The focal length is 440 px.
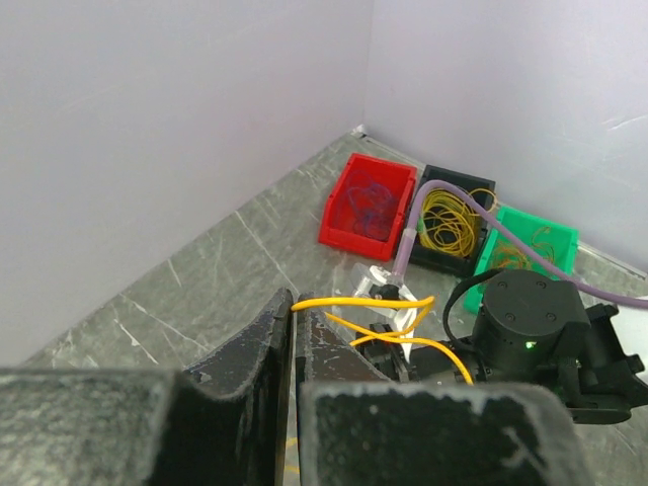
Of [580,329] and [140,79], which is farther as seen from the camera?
[140,79]

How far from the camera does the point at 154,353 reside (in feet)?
1.997

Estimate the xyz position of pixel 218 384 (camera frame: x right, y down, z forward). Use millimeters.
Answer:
(-17, 23, 70)

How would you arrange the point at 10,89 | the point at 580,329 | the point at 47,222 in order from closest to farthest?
the point at 580,329 → the point at 10,89 → the point at 47,222

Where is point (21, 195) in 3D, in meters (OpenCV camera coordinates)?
(-0.348, -0.054, 0.491)

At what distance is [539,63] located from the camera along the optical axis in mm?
686

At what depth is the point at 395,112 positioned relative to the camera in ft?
3.023

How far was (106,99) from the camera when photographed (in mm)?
516

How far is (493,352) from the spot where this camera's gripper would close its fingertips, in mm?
232

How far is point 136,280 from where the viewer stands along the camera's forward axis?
690 millimetres

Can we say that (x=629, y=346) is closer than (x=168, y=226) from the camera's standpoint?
Yes

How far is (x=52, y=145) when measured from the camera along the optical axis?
491mm

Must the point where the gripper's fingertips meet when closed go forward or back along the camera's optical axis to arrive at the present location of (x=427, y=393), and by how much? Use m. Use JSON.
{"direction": "back", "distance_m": 0.116}

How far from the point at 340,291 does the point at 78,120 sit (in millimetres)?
423

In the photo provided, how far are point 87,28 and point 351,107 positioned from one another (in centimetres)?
56.8

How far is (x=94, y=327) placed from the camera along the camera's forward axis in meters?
0.634

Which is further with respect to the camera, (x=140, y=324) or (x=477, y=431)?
(x=140, y=324)

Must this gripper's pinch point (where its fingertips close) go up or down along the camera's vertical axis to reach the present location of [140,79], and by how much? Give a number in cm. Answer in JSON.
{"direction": "up", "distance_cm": 22.1}

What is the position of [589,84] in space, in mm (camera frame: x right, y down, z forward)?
(397, -237, 656)

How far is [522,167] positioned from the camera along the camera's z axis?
80.4 centimetres

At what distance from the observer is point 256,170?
79.2 centimetres

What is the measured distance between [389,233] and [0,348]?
59.1cm

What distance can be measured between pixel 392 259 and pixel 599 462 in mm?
378

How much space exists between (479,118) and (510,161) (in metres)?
0.098

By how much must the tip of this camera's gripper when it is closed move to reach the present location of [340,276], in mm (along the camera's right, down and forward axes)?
(36, 36, 556)

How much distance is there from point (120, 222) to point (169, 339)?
18.2 centimetres

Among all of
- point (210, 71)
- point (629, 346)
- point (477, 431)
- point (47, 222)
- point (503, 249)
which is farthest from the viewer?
point (503, 249)
